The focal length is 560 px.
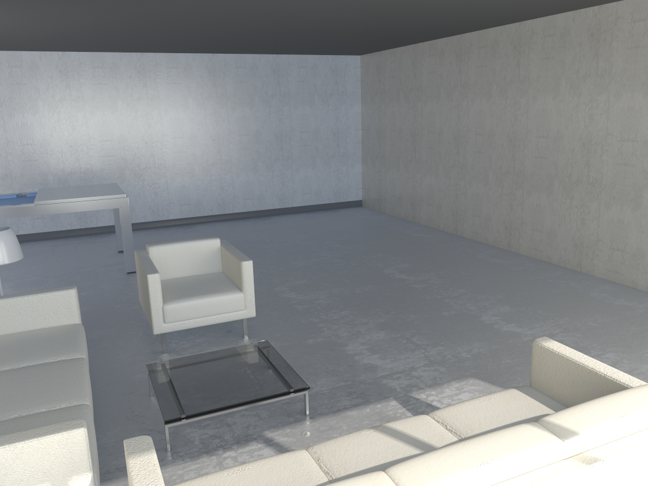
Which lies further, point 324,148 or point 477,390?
point 324,148

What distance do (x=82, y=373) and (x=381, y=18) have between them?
4223 mm

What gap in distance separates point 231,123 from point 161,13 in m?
3.70

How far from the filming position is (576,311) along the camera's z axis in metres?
4.57

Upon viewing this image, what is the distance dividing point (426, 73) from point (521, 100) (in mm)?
1835

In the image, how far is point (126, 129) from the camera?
7.95m

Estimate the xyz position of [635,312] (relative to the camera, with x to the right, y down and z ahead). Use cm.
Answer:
(250, 56, 450)

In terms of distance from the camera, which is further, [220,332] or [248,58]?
[248,58]

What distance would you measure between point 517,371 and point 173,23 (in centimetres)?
437

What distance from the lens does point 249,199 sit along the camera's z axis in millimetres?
8894

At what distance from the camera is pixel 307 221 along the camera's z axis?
855 cm

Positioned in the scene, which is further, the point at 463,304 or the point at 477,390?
the point at 463,304

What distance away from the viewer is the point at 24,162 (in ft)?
24.6

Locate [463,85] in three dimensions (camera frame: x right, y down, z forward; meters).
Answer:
(1.72, -1.95, 6.92)

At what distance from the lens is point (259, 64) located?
28.0 ft

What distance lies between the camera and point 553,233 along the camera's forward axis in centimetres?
589

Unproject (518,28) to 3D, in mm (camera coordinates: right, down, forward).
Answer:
(2077, -2286, 5989)

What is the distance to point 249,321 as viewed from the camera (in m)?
4.56

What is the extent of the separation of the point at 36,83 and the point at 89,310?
4036mm

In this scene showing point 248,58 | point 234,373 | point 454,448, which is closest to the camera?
point 454,448

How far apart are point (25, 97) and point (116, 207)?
280 cm

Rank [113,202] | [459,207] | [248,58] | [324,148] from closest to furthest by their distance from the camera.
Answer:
[113,202] → [459,207] → [248,58] → [324,148]

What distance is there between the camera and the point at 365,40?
7143mm
